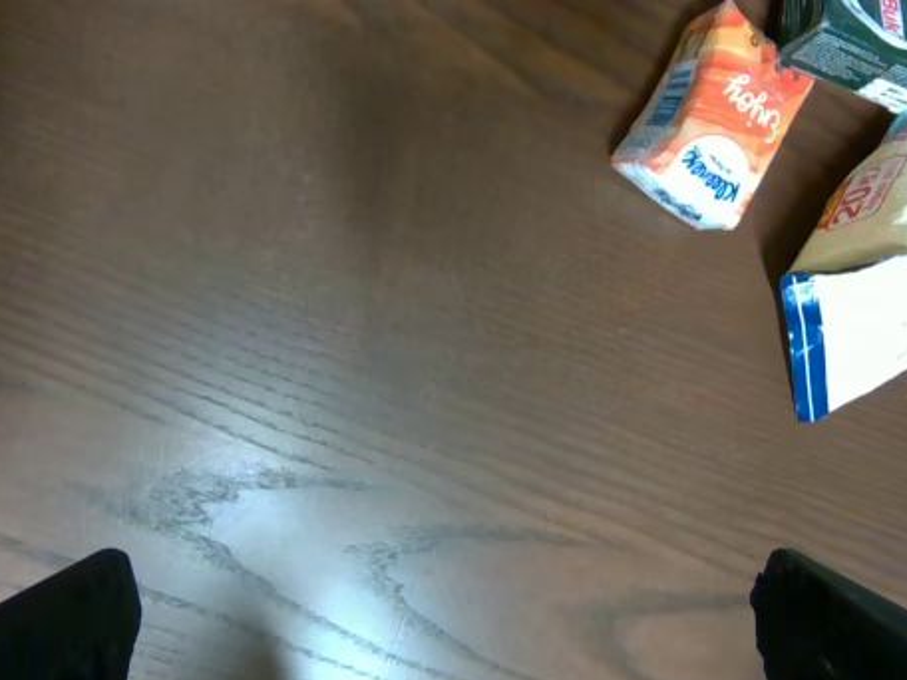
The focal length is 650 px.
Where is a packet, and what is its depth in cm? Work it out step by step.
Position in the image: (699, 148)
Edge pixels: (659, 83), (776, 150)
Apparent size = √((776 - 659)² + (150 - 83)²) = 135 px
True size ≈ 5.3 cm
Depth = focal length × true size / apparent size = 650 × 5.3 / 135 = 25.5 cm
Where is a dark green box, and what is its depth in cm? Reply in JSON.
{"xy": [870, 46], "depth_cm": 23.8}
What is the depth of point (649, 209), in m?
0.282
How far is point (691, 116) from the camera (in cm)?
24.2
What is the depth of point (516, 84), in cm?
26.7
